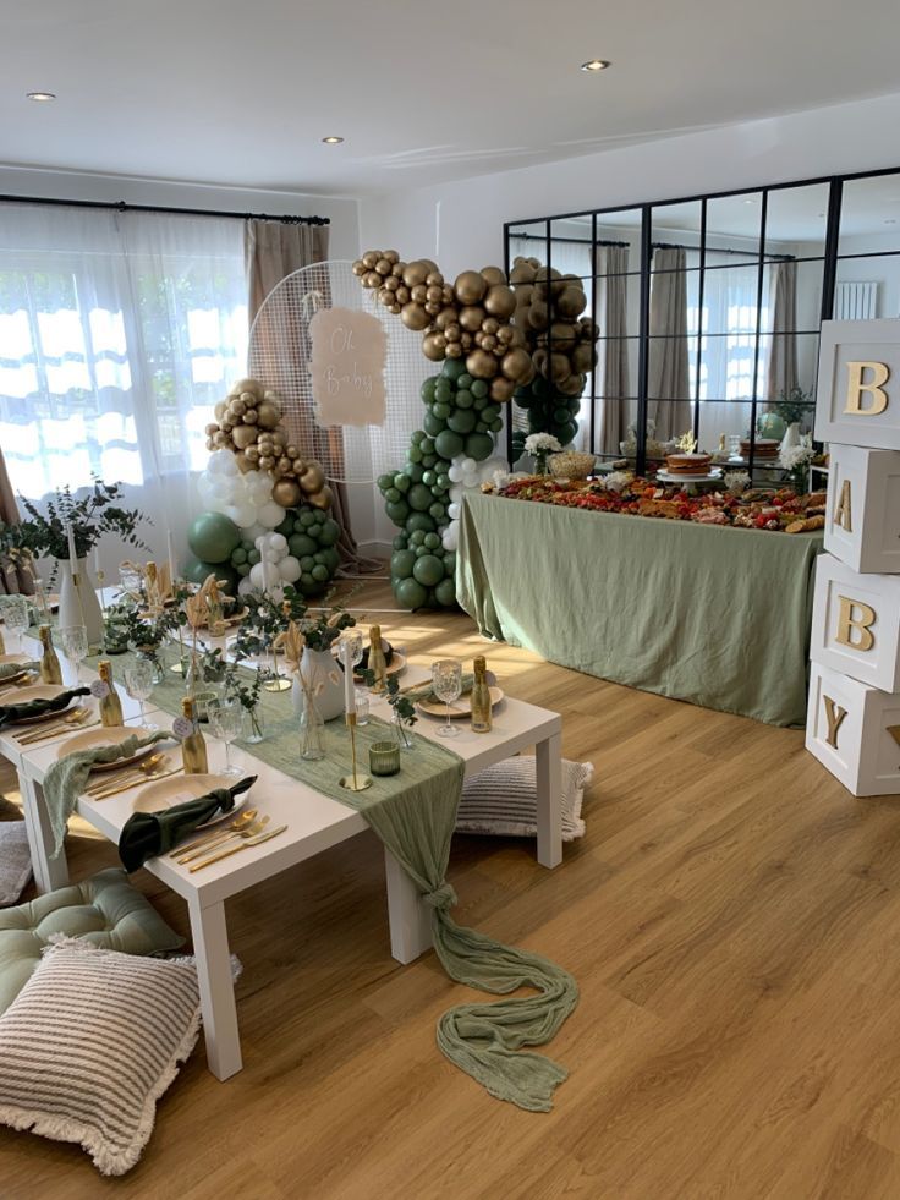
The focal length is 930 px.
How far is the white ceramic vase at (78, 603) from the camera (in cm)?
321.5
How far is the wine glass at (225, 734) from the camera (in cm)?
235.5
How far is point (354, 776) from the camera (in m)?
2.271
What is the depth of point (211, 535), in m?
5.527
